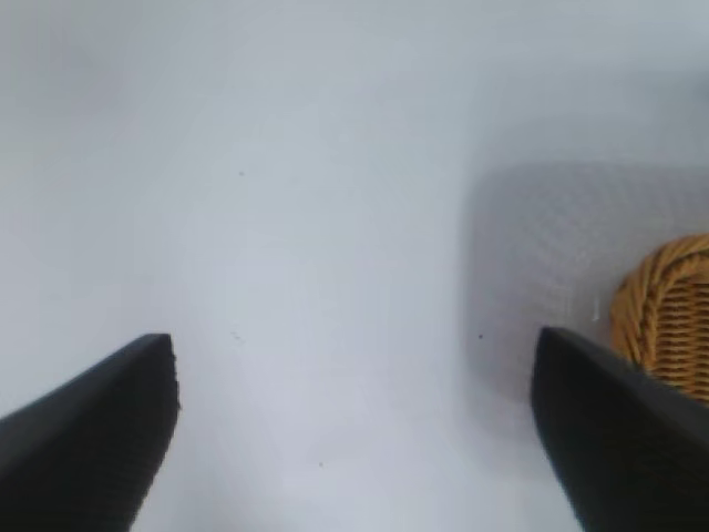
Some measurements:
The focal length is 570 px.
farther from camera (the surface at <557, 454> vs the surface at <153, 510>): surface at <153, 510>
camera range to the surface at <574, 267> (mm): 355
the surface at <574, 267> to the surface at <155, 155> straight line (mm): 263
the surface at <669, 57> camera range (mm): 341
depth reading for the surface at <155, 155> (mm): 343
